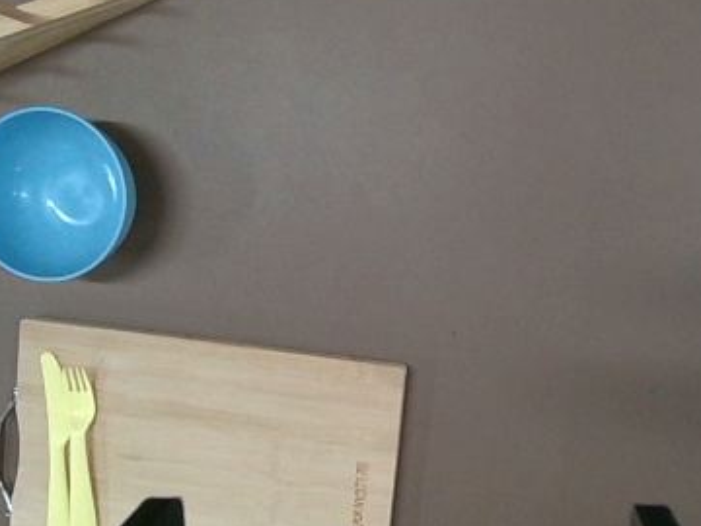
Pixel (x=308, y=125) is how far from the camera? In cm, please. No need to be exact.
63
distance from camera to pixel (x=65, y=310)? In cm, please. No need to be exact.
68
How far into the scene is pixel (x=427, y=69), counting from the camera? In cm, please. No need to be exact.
60
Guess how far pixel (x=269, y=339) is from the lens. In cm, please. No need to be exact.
65
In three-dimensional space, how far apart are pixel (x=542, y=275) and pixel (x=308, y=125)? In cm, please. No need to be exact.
23
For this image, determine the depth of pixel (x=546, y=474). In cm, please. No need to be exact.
61
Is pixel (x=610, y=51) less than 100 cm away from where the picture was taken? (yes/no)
yes
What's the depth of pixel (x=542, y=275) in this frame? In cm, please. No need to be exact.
60
